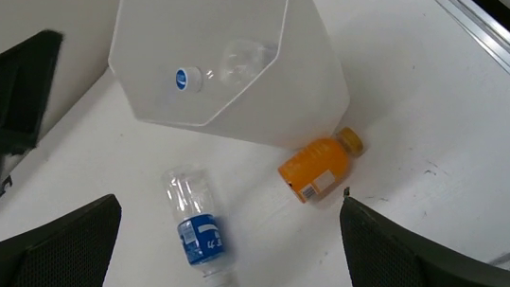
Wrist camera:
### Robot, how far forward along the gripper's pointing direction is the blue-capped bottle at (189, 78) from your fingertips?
About 0.305 m

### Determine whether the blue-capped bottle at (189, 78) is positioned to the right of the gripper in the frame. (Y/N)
N

